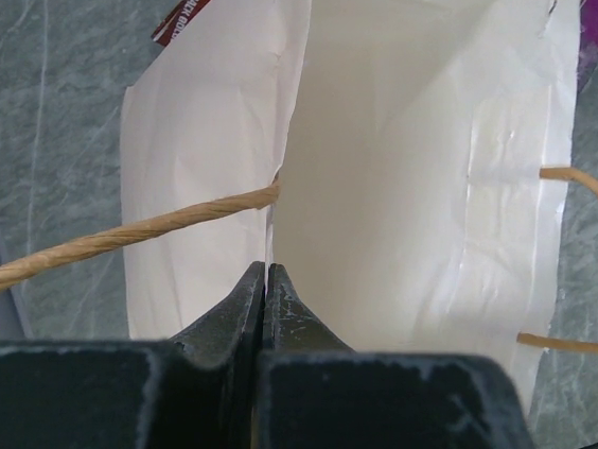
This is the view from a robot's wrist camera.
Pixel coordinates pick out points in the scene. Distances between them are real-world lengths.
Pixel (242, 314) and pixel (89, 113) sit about 42.1 cm from each other.
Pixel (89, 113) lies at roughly 43.2 cm from the camera.
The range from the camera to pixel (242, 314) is 9.5 cm.
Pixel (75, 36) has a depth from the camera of 43.4 cm.
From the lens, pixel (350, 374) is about 3.3 cm away.
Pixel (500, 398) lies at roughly 3.2 cm from the camera.
